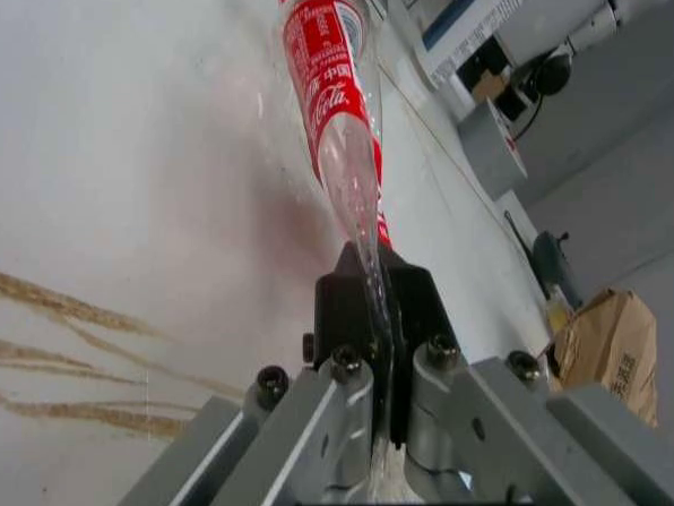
(1) Is the surface at column 206, row 384 in excess of 5 centimetres from the lens? Return a boolean.
Solution: true
(2) What's the depth of the surface at column 610, row 163 in this frame? A rough figure will do.
Solution: 118 centimetres
(3) Along the viewing direction, how far away is the red label at column 331, row 91? A rough figure will do.
Solution: 15 centimetres
(4) Compare the surface at column 216, row 230 with the surface at column 165, row 430: which one is closer to the camera?
Solution: the surface at column 165, row 430
(5) camera to the surface at column 36, row 112 longer than camera to the surface at column 249, row 241? Return a boolean.
Solution: false
